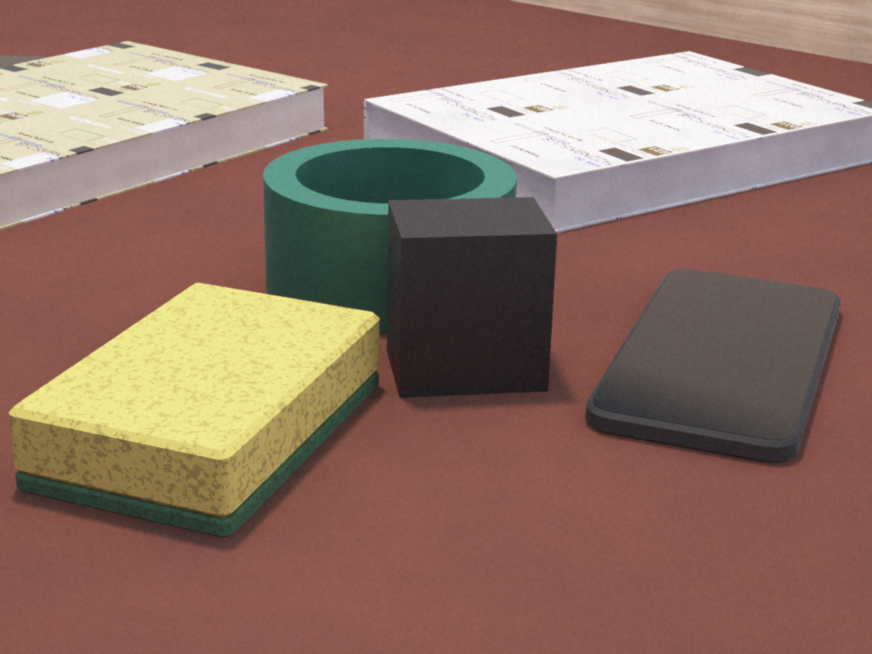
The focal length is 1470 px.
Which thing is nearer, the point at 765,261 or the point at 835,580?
the point at 835,580

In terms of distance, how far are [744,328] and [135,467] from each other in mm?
244

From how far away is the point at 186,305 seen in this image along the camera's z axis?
1.671ft

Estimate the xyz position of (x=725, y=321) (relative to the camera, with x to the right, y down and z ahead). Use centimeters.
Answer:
(11.0, -0.2, 55.8)

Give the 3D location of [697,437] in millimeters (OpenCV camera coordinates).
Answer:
(85, 36, 475)

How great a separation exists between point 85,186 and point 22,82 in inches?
5.58

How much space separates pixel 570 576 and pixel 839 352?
195 millimetres

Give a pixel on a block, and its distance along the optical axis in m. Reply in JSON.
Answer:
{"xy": [469, 295], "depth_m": 0.498}

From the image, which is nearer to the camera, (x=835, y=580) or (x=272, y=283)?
(x=835, y=580)

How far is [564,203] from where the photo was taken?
67.0 centimetres

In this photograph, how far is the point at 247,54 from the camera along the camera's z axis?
98.9cm

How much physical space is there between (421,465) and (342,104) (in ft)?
1.47

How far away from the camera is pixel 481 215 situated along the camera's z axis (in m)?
0.51

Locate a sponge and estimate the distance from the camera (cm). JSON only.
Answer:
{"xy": [197, 408], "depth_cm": 43.6}

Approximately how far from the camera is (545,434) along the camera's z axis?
0.49 m

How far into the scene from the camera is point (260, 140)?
2.567 feet

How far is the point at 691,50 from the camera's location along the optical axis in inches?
40.63

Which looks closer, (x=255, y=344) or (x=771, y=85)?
(x=255, y=344)

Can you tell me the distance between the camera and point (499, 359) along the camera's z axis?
50.9cm
